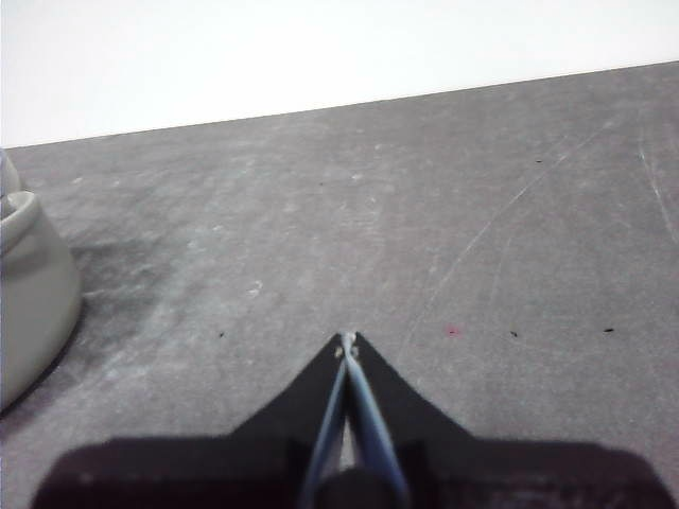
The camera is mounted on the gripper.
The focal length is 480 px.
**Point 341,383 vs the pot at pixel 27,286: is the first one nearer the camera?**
Yes.

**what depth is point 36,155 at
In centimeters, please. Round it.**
81cm.

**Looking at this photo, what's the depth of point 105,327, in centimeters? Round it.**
37cm.

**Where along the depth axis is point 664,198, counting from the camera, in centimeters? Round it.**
38cm.

